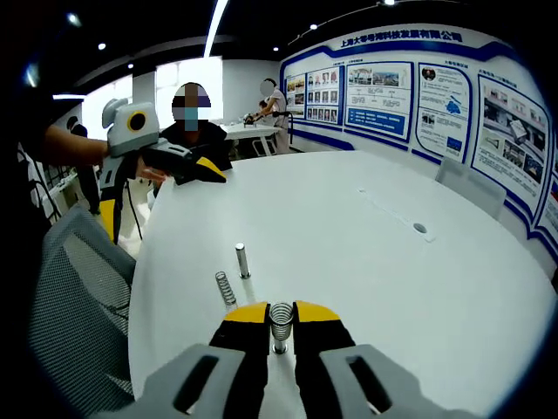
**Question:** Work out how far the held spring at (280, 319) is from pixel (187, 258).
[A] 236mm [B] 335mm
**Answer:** [A]

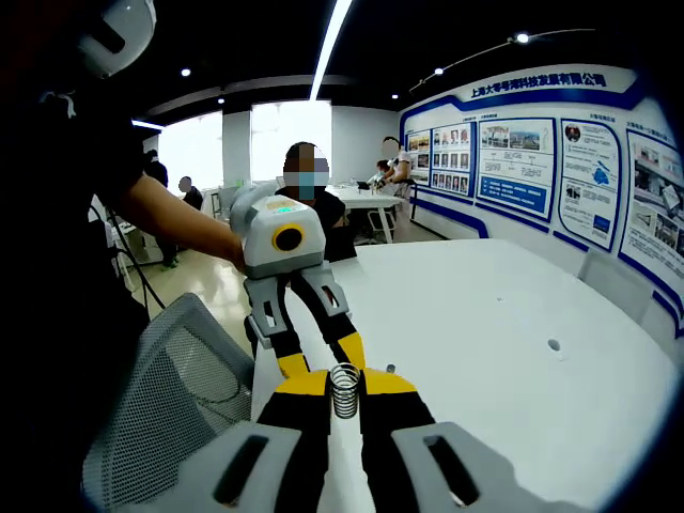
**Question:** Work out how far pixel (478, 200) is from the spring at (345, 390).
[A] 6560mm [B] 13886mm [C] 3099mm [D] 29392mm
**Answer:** [C]

